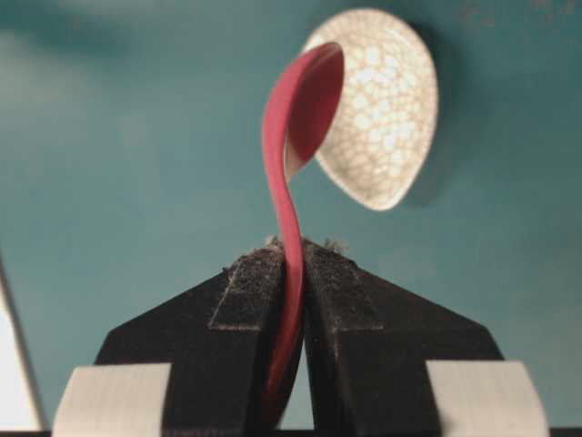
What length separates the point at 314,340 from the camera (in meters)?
0.122

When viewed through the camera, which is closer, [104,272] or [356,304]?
[356,304]

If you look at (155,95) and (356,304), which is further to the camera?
(155,95)

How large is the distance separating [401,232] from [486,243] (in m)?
0.042

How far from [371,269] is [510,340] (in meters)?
0.081

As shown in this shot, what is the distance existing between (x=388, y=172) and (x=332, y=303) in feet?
0.606

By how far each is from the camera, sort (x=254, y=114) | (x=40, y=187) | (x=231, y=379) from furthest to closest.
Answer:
(x=40, y=187)
(x=254, y=114)
(x=231, y=379)

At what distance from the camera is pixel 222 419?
0.077 meters

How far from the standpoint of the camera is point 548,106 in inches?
10.75

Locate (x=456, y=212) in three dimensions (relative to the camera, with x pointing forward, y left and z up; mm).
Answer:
(295, -84, 7)

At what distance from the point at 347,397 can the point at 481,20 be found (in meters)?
0.238

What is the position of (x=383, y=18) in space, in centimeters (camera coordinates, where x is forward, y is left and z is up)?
(25.6, -4.2, 9.0)

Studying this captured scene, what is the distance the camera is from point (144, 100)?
12.39 inches

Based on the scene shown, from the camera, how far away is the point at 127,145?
1.061 ft

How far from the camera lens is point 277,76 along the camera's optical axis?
29.7 centimetres

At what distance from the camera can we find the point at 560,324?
30.0cm

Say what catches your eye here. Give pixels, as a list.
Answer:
- red spoon [278, 157]

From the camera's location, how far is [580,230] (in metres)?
0.285
